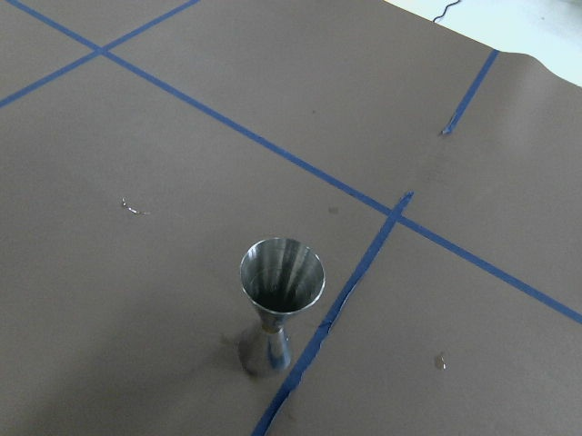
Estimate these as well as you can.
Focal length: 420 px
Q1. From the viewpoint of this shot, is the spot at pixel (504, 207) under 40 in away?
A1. yes

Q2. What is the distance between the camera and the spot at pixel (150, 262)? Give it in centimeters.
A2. 35.6 cm

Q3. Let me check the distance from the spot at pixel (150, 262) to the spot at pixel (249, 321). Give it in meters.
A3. 0.098 m

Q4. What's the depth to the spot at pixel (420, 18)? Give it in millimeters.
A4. 678 mm

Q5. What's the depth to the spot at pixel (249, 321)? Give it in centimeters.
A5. 33.7 cm

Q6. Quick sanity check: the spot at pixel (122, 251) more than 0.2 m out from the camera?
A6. yes

